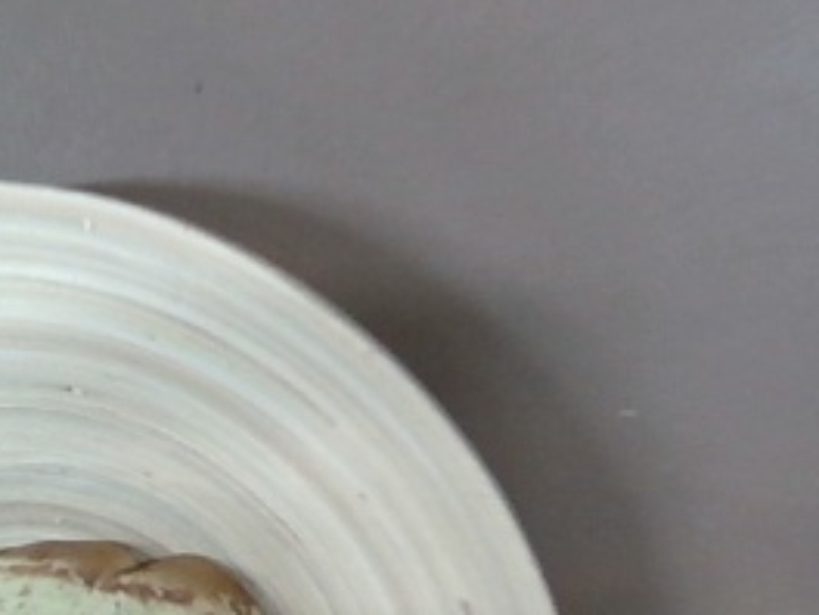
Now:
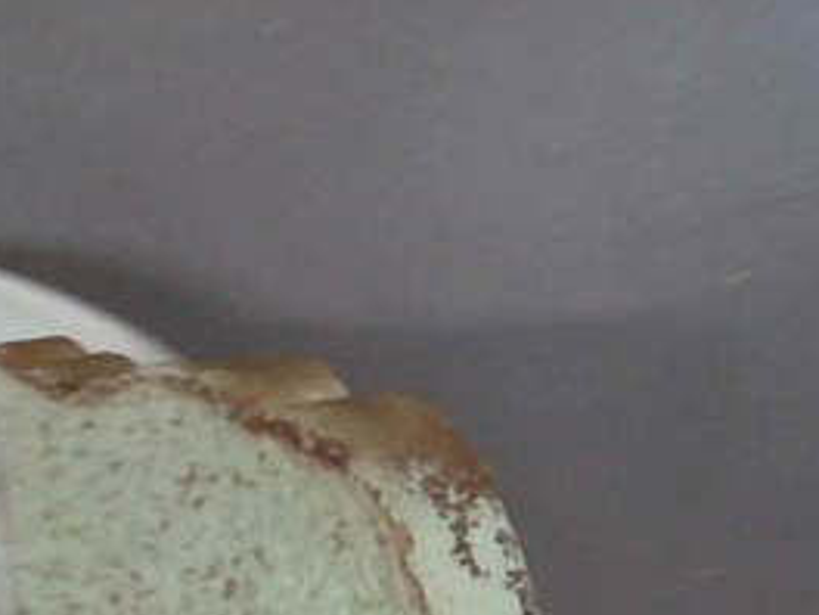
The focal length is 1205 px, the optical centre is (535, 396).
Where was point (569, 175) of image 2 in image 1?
[791, 117]
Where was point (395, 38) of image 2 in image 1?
out of view
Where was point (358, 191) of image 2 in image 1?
[553, 132]
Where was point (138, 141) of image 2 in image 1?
[325, 77]
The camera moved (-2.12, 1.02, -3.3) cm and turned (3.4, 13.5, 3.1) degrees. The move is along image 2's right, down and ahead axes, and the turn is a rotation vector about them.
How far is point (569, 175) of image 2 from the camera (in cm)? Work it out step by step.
In image 1: (791, 117)
Lens distortion: small
Corrected for the turn = (791, 117) rotated by (-3.4, -13.5, -3.1) degrees = (489, 191)
Parallax in x = 489 - 569 = -80 px
Pixels from centre = 489 - 535 = -46 px
Depth = (focal length * move right - pixels from centre * move ahead) / parallax = (1205 * (-2.12) - (-46) * (-3.3)) / (-80) = (-2554.6 - 151.8) / (-80) = -2706.4 / (-80) = 33.8 cm
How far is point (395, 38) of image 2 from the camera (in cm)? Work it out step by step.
In image 1: out of view, so can't triangulate
Estimated depth: about 33.0 cm
